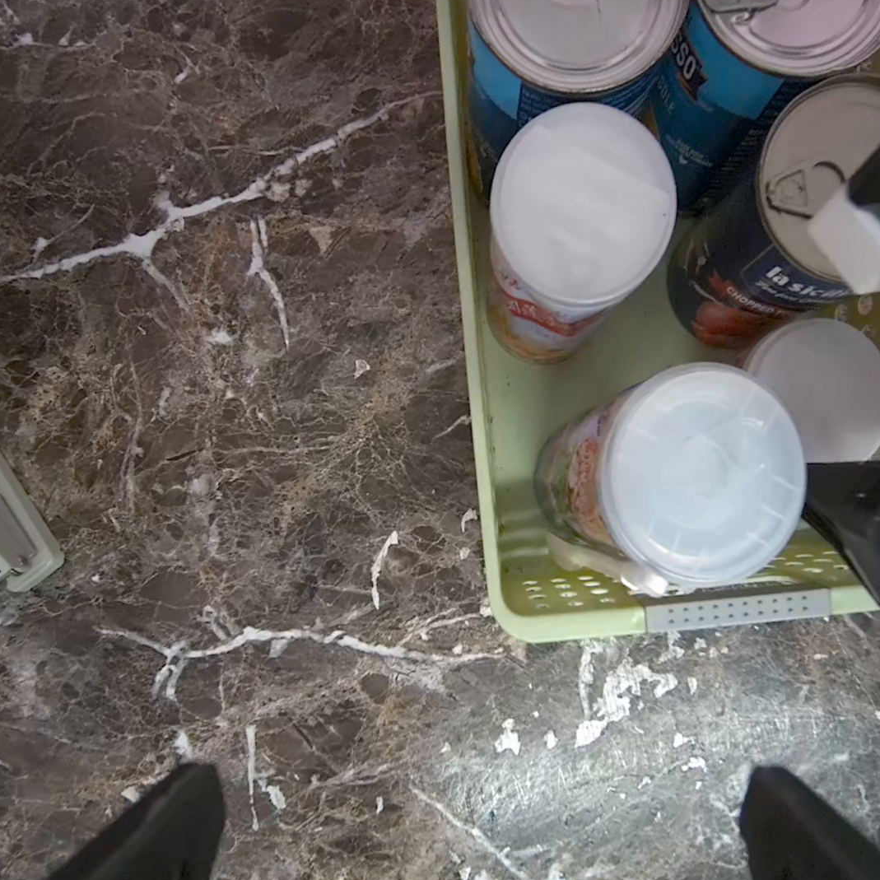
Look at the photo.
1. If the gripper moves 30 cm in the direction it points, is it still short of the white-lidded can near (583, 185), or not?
No.
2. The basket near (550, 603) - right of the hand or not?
Yes.
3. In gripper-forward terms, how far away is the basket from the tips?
13.8 cm.
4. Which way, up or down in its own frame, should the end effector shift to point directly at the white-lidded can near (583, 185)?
Up.
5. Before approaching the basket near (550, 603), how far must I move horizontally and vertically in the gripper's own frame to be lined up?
Right 3.2 cm, down 7.1 cm.
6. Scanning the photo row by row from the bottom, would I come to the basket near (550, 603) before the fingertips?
No.
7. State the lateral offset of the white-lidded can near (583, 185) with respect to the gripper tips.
Right 3.7 cm.
